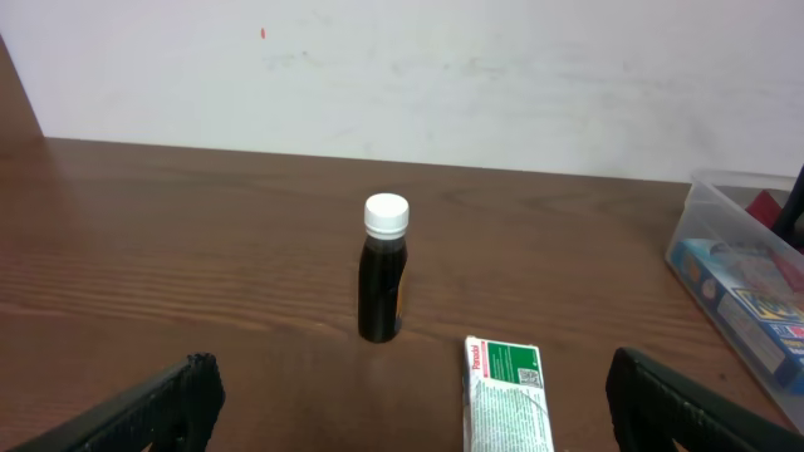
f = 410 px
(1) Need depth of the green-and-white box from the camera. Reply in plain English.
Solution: The camera sees the green-and-white box at a depth of 9.2 in.
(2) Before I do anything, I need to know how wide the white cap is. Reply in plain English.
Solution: From the image, the width of the white cap is estimated at 1.1 in.
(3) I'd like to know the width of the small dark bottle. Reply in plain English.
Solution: The small dark bottle is roughly 1.2 in across.
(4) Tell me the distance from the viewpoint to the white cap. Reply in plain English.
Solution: The white cap sits 10.7 in from the camera.
